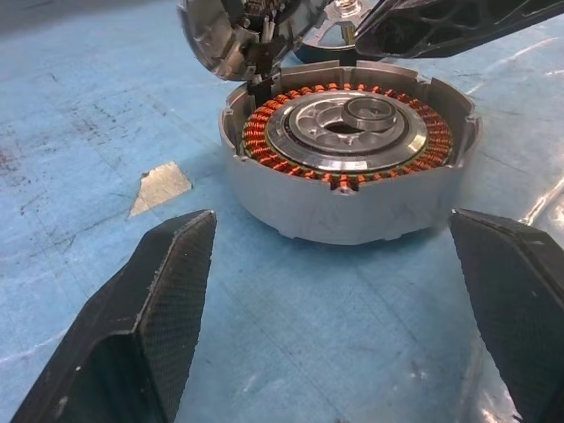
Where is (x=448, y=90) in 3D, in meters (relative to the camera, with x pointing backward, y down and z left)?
(-0.151, -0.047, -0.065)

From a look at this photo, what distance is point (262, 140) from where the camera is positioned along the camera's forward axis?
143mm

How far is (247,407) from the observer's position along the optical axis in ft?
0.322

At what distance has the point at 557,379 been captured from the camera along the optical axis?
0.062 metres

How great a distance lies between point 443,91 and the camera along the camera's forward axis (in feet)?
0.503

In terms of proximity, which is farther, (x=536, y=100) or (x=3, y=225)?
(x=536, y=100)

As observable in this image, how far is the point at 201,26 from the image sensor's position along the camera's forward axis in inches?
4.95

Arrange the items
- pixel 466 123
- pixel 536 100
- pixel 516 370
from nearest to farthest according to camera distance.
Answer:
pixel 516 370
pixel 466 123
pixel 536 100

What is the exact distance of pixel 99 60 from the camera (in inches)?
10.94

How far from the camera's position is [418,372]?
0.104 m

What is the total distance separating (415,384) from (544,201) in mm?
97

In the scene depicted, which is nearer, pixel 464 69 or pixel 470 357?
pixel 470 357

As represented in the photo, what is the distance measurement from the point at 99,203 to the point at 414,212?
0.122m

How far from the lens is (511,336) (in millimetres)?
75

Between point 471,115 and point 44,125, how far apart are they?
209mm

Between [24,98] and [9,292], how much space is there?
159 millimetres

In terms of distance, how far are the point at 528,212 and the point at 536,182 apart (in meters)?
0.021

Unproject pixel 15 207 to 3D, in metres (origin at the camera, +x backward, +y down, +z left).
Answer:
(-0.164, -0.002, 0.109)

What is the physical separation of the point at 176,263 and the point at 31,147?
0.543 ft

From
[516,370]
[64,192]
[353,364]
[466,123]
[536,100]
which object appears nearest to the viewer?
[516,370]

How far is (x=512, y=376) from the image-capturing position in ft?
0.244

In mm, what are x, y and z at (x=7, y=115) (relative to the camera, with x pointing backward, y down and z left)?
(-224, -54, 155)

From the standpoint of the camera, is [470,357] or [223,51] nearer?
[470,357]
